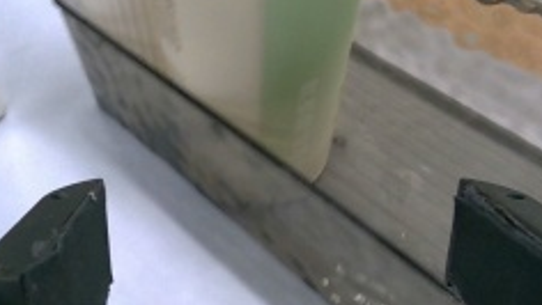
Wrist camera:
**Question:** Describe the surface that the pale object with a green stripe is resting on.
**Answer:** A greyish, wood-like surface

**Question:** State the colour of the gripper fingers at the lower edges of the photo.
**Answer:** The gripper fingers are black.

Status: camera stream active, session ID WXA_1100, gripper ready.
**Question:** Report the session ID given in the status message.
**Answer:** WXA_1100

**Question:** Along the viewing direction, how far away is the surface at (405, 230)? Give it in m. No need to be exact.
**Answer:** 0.25

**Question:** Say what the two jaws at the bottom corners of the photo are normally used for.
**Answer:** Gripping and holding objects

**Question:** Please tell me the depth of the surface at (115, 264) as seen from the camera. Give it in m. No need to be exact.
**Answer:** 0.23

